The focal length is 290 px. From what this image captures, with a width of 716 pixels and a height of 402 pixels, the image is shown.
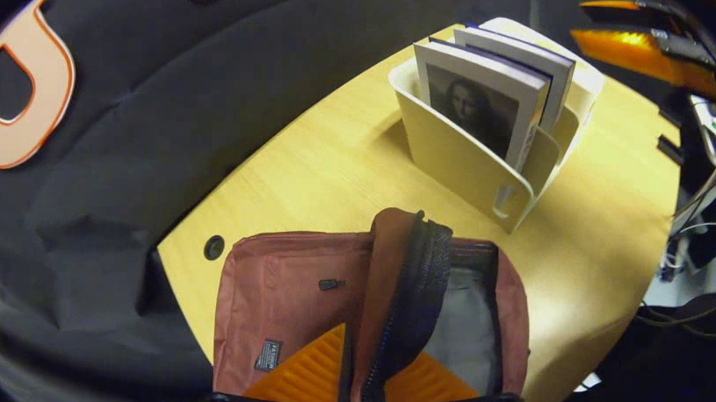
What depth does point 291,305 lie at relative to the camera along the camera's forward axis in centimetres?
31.4

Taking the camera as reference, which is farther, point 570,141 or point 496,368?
point 570,141

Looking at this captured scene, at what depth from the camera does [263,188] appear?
20.04 inches

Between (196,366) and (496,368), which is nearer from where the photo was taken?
(496,368)

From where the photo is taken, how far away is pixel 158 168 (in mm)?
391

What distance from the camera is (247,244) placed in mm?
327

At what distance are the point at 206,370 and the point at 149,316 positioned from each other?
210 mm

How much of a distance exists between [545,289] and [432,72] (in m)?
0.36

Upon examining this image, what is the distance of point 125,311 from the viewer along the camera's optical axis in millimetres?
370

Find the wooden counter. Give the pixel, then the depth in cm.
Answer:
[335, 169], 49.5 cm

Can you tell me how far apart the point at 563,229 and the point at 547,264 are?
0.07m

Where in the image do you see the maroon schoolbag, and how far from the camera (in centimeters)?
(282, 292), 32.2 centimeters

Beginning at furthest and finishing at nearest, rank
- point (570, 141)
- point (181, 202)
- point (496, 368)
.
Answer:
1. point (181, 202)
2. point (570, 141)
3. point (496, 368)

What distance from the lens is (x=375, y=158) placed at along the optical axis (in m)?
0.49

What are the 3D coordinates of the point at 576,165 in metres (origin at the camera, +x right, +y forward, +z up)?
(0.404, 0.402, 0.083)

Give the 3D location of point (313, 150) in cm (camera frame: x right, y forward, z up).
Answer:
(-8.6, 53.2, 11.2)

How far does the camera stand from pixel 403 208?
428 mm

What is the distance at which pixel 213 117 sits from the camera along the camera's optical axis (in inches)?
16.33

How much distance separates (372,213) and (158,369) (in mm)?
598
